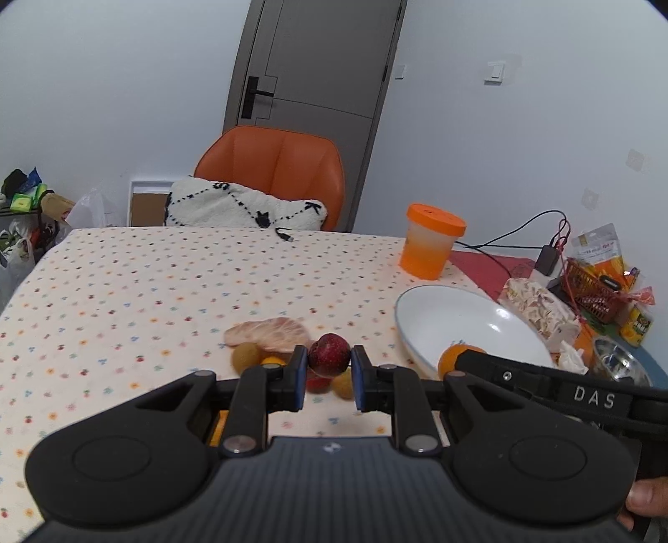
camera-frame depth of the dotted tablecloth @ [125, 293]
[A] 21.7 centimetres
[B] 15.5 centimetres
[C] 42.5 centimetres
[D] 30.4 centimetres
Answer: D
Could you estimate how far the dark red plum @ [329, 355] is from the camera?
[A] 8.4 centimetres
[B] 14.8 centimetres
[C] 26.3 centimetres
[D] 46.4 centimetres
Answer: B
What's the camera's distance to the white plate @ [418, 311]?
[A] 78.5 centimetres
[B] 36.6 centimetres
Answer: B
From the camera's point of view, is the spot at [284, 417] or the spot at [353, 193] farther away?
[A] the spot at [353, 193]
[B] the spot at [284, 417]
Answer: A
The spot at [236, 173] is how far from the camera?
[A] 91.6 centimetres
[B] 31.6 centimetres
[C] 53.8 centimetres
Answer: A
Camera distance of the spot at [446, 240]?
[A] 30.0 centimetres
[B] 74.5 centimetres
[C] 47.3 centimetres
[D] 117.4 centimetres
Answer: C
